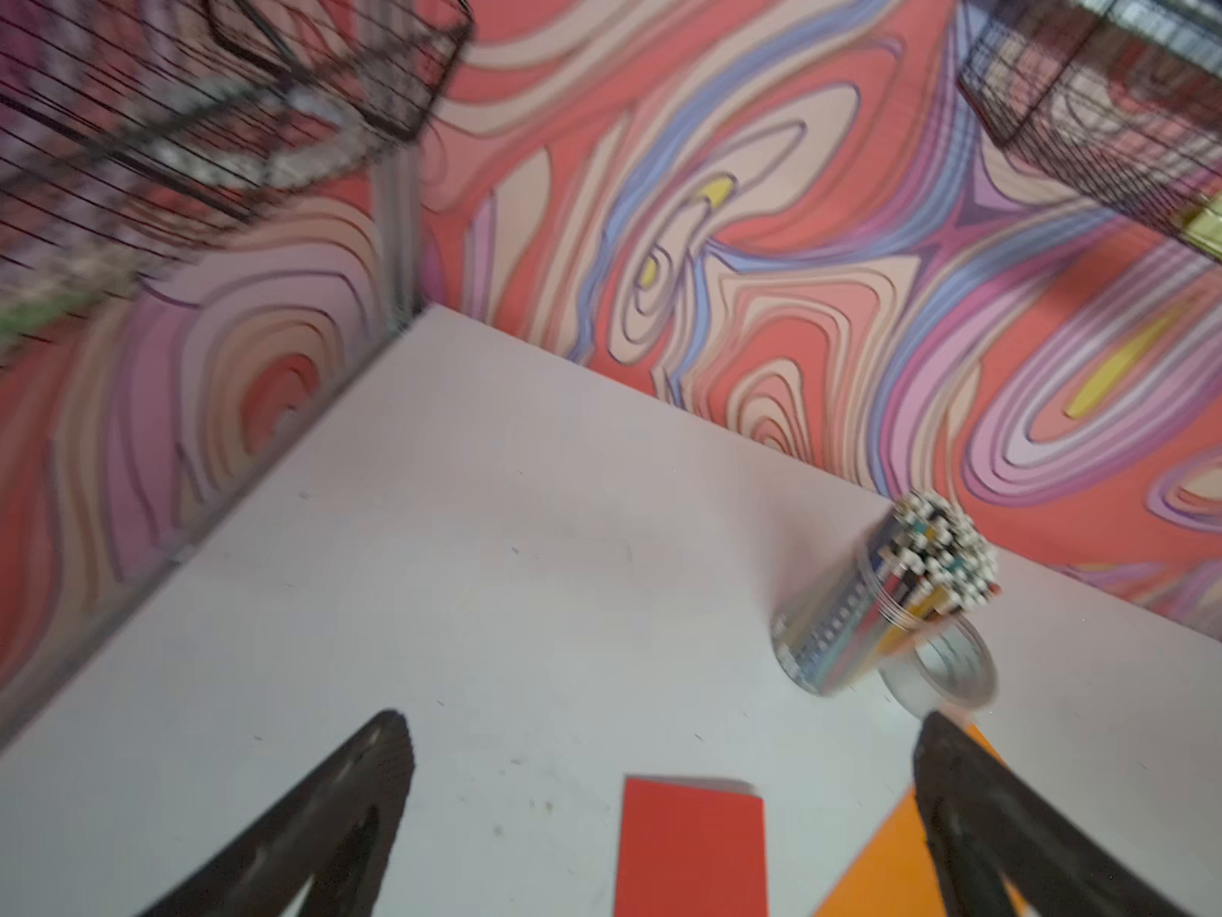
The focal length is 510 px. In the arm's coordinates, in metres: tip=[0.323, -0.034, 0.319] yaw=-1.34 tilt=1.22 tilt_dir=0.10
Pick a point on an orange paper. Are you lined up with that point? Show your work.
Orange paper: at (879, 873)
Where the gripper would land if lowered vertically: (485, 880)
Gap right in the image ≈ 0.281 m
Gap up in the image ≈ 0.009 m
Image right, in the arm's axes = (cos(yaw), sin(yaw)) = (cos(-1.34), sin(-1.34)) = (0.229, -0.973)
Image up, in the arm's axes = (-sin(yaw), cos(yaw)) = (0.973, 0.229)
Move = gap right × image right + gap up × image up = 0.281 × (0.229, -0.973) + 0.009 × (0.973, 0.229) = (0.073, -0.271) m
Goal = tip + move = (0.323, -0.034) + (0.073, -0.271) = (0.396, -0.305) m
Distance to move = √(0.073² + (-0.271)²) = 0.281 m
Lined up (within 0.02 m)? 0.281 ≥ 0.02, so no
